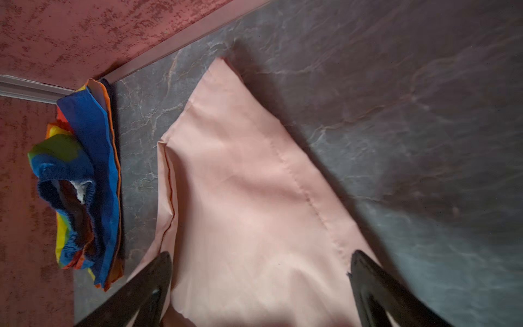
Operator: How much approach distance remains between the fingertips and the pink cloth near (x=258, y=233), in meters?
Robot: approximately 0.045 m
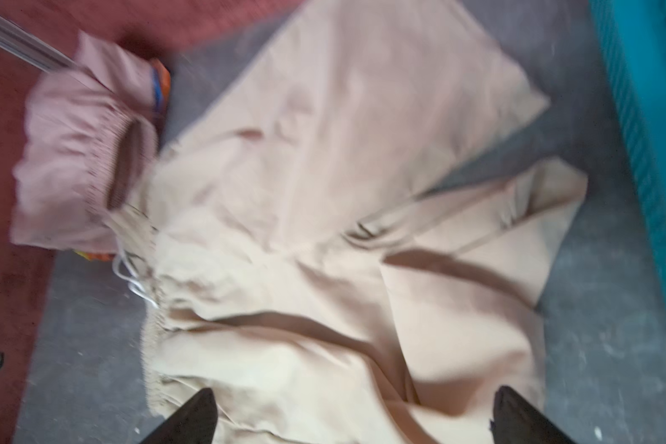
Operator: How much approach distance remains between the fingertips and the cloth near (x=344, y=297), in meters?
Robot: approximately 0.163 m
